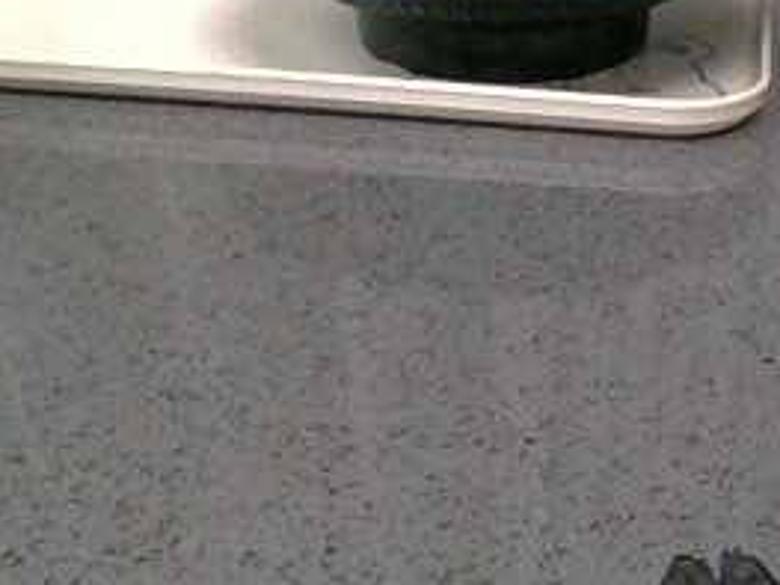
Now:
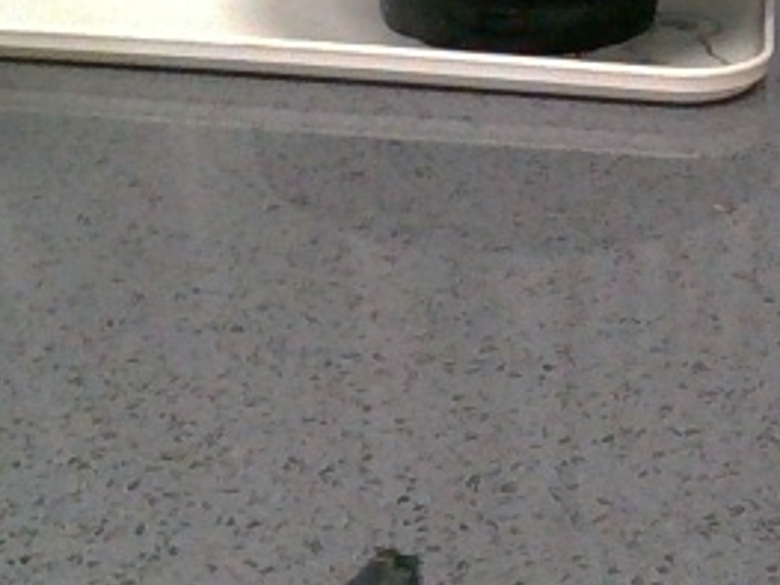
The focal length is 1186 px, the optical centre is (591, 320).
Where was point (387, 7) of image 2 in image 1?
[365, 32]
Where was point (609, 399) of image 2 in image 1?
[596, 479]
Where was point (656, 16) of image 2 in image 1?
[648, 40]
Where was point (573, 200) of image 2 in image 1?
[559, 245]
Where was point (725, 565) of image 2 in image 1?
out of view
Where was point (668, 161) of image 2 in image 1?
[660, 201]
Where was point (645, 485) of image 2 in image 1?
[634, 583]
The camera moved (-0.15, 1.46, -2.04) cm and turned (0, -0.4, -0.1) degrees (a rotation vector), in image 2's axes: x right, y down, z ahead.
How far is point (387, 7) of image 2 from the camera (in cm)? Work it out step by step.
Match in image 1: (365, 32)
Lens distortion: small
Corrected for the turn = (365, 32) rotated by (0, 0.4, 0.1) degrees = (374, 32)
Disparity in y = 32 - 7 = 25 px
Pixels from centre = 32 - 320 = -288 px
Depth = (focal length · move down - pixels from centre · move ahead) / disparity = (1186 · 1.46 - (-288) · (-2.04)) / 25 = (1731.56 - 587.52) / 25 = 1144.04 / 25 = 45.8 cm
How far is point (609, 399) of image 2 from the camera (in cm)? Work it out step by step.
Match in image 1: (596, 479)
Lens distortion: small
Corrected for the turn = (596, 479) rotated by (0, 0.4, 0.1) degrees = (604, 479)
Disparity in y = 479 - 399 = 80 px
Pixels from centre = 479 - 320 = 159 px
Depth = (focal length · move down - pixels from centre · move ahead) / disparity = (1186 · 1.46 - 159 · (-2.04)) / 80 = (1731.56 - (-324.36)) / 80 = 2055.92 / 80 = 25.7 cm
